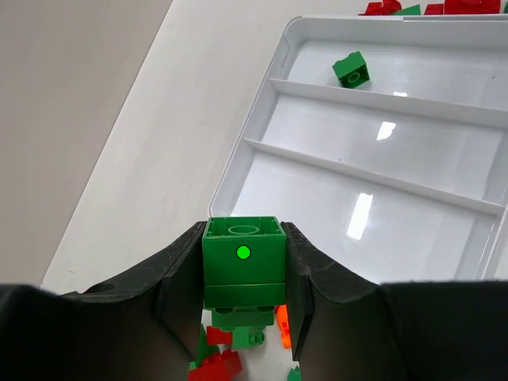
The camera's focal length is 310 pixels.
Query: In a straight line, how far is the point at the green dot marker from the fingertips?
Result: 32 mm
